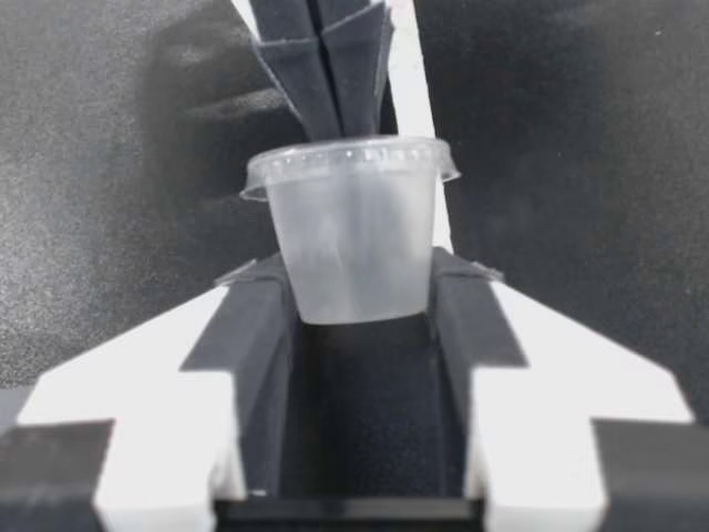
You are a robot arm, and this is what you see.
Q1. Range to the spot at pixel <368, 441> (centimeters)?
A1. 15.7 cm

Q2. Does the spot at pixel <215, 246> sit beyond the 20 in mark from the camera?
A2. no

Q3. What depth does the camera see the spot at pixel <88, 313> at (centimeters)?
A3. 17.9 cm

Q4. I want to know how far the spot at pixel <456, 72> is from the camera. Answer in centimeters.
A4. 18.4 cm

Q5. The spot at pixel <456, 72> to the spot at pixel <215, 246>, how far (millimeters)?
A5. 77 mm

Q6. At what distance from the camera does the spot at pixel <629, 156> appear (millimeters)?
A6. 167 mm

